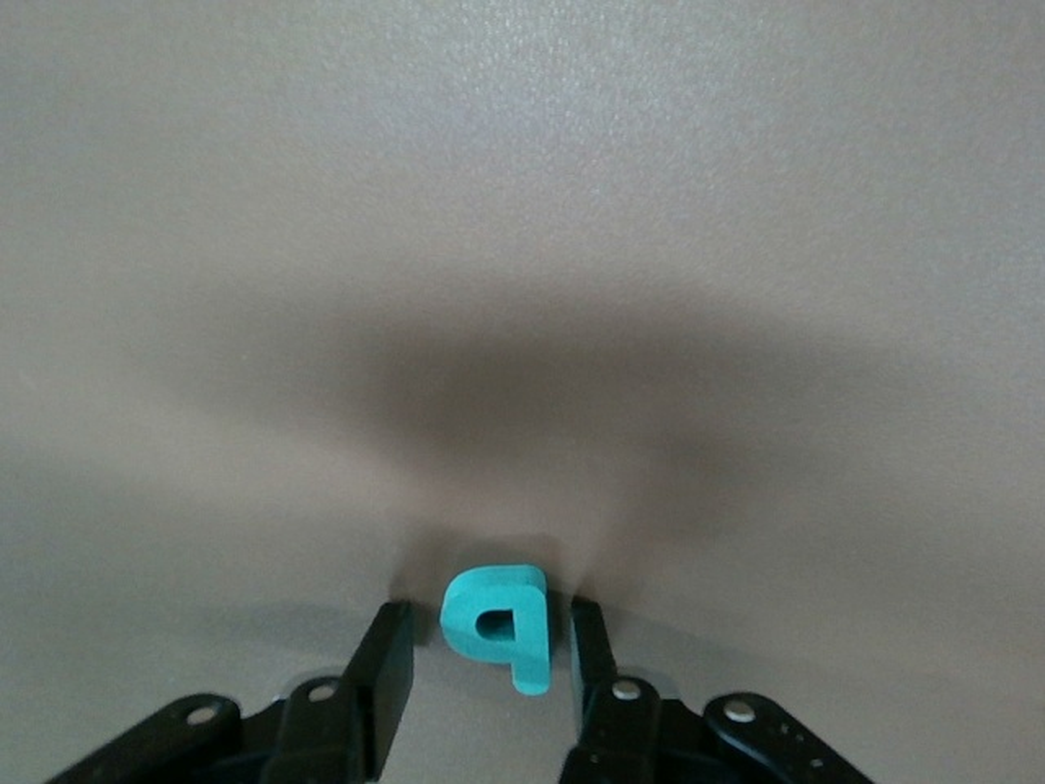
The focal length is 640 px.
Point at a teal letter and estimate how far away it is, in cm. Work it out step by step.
Pixel: (495, 605)
Opposite edges: (443, 630), (547, 630)
Size in the image = 547 − 443 = 104 px
True size ≈ 2.5 cm
Distance from the camera = focal length × true size / size in the image = 640 × 2.5 / 104 = 15.4 cm
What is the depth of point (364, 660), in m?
0.131
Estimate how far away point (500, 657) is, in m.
0.152
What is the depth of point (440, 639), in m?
0.159
